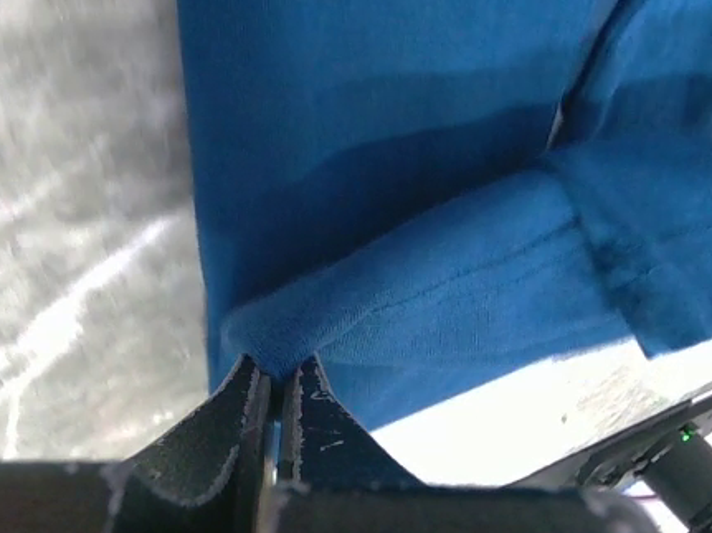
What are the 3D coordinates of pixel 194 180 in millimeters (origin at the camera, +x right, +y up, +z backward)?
(-40, 21, -158)

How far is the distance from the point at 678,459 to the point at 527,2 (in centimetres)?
48.9

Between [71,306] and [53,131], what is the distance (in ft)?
0.168

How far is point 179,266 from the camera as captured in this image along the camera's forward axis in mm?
174

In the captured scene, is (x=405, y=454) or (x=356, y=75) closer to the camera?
(x=356, y=75)

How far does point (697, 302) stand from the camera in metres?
0.177

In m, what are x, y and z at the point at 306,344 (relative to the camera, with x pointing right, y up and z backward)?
(-0.011, -0.016, -0.136)

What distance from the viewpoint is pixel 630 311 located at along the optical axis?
18.3 cm

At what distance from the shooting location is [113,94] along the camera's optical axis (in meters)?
0.133

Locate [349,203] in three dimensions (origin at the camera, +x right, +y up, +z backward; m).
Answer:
(-0.002, 0.018, -0.183)

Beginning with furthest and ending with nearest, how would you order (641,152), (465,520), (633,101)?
1. (633,101)
2. (641,152)
3. (465,520)

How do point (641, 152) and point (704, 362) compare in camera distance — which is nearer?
point (641, 152)

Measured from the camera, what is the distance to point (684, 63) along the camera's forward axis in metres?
0.220

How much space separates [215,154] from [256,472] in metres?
0.095

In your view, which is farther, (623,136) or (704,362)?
(704,362)

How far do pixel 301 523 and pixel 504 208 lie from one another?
149 mm

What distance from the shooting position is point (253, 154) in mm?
158

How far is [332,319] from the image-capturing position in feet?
0.463

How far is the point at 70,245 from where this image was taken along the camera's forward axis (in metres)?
0.151

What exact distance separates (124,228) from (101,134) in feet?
0.089

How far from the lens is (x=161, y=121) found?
0.469 ft

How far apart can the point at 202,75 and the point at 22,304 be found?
73 mm

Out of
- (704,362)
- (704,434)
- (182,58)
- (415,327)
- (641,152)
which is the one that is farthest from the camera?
(704,434)
